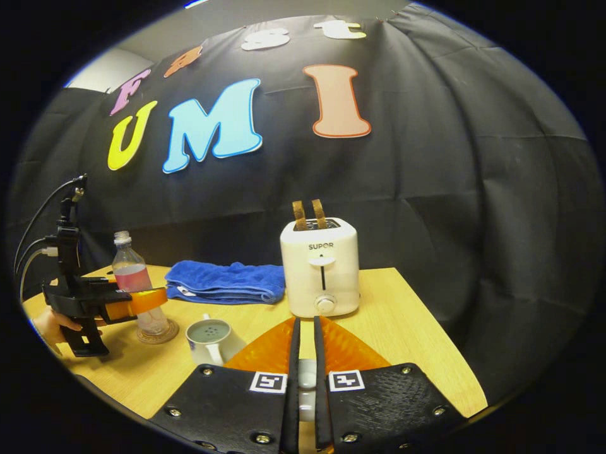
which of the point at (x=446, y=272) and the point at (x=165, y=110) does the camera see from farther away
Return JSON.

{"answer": "point at (x=165, y=110)"}

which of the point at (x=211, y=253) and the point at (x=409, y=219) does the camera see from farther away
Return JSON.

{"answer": "point at (x=211, y=253)"}

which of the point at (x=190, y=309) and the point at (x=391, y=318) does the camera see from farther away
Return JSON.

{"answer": "point at (x=190, y=309)"}

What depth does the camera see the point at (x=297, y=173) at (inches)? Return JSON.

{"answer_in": 19.8}

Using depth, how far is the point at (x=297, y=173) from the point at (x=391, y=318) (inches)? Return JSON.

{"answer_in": 16.8}

